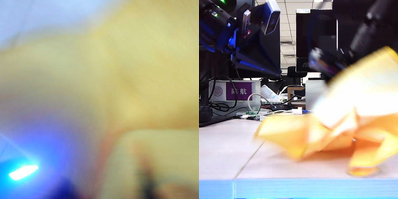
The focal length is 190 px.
(1) How far forward is the rag at (158, 74), measured from the fingertips along where the gripper points? (in inches)
Solution: About 2.7 in.
(2) In the image from the wrist camera, what shift lines the gripper up on the rag at (158, 74)? (in inches)
Solution: Right: 1.2 in, then up: 0.9 in.
